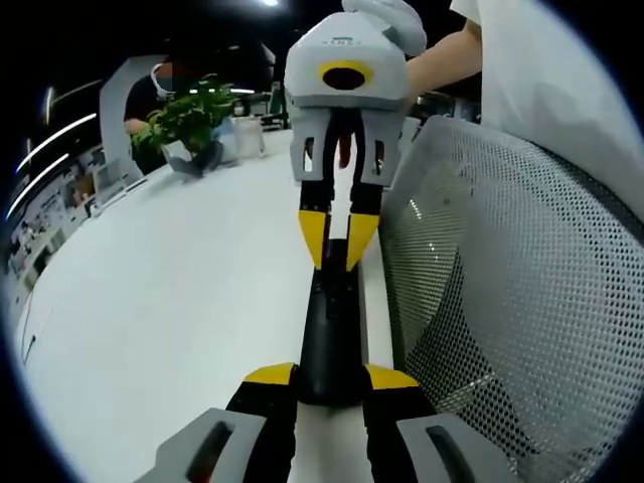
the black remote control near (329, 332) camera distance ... 130 millimeters
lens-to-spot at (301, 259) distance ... 213 millimeters
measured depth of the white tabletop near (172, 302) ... 163 millimeters
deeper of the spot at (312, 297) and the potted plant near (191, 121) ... The potted plant near (191, 121)
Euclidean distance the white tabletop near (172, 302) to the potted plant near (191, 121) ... 563 millimeters
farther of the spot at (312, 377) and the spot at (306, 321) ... The spot at (306, 321)
